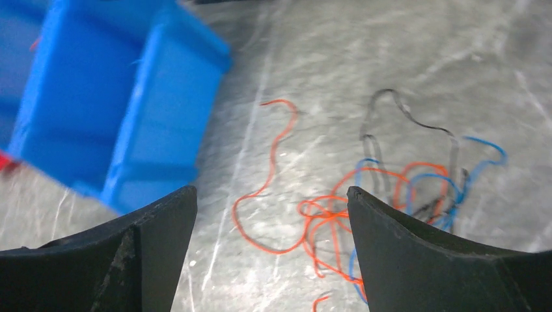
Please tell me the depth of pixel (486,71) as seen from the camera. Estimated at 24.4 cm.
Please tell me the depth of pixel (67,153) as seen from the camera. Estimated at 33.0 cm.
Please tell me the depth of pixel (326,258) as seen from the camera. Estimated at 28.0 cm.
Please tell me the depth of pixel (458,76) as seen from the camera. Estimated at 25.2 cm.
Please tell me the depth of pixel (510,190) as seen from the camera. Estimated at 23.1 cm.
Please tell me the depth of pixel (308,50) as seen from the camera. Estimated at 30.5 cm.
